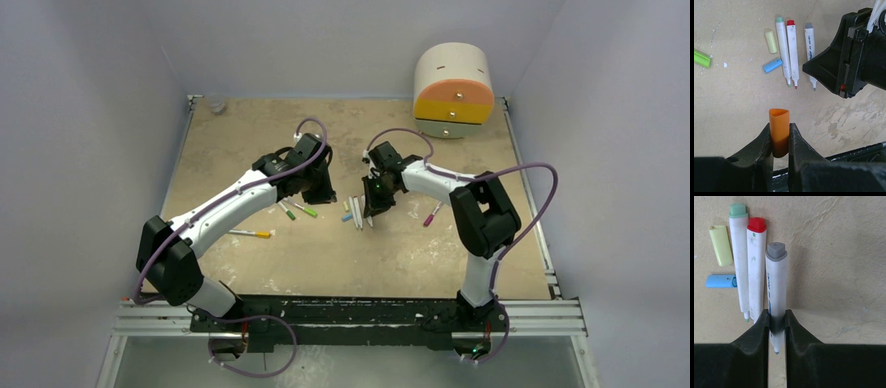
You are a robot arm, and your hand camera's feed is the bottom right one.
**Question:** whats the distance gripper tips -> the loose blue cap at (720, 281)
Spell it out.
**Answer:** Six centimetres.

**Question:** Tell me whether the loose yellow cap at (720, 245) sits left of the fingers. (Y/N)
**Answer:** Y.

